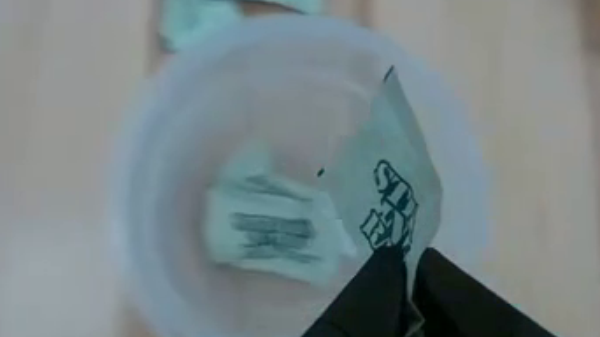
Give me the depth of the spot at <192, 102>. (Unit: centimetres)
18 centimetres

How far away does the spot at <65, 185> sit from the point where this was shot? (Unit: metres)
0.24 metres

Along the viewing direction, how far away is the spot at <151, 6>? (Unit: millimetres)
267 millimetres

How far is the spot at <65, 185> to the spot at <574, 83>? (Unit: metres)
0.25 metres

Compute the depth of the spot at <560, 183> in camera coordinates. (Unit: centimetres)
27 centimetres

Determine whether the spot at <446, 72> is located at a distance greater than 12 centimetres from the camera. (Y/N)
Y

